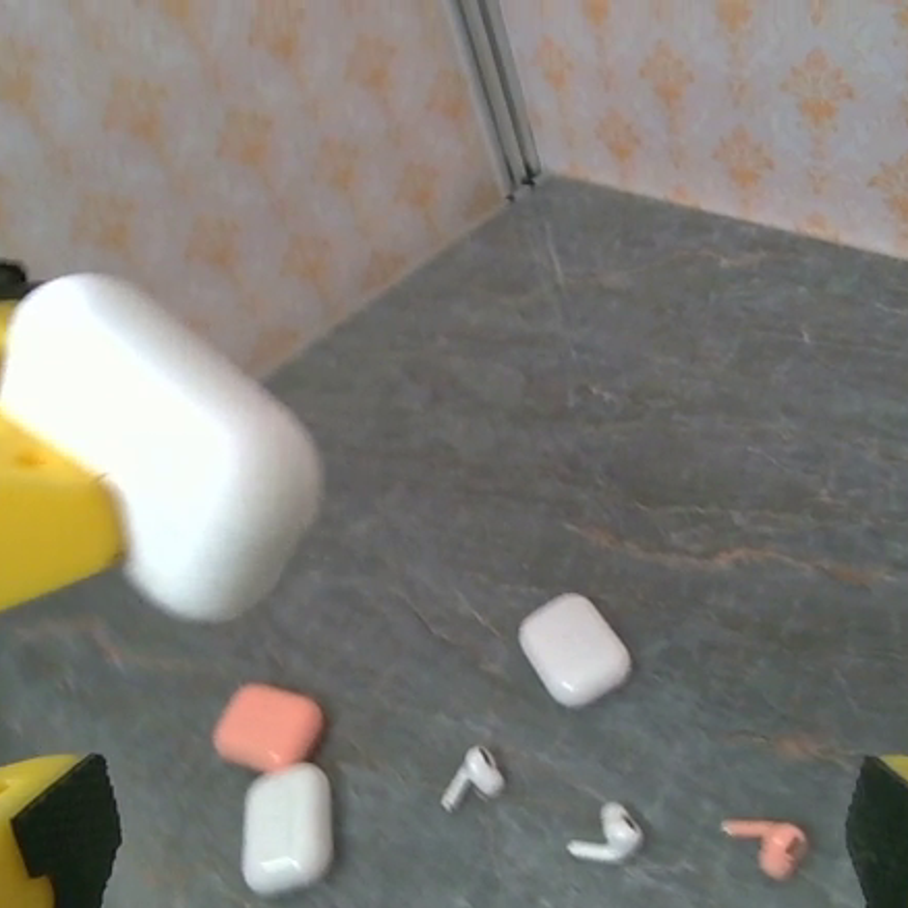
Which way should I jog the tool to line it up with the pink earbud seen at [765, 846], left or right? right
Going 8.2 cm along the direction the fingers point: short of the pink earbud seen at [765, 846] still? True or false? true
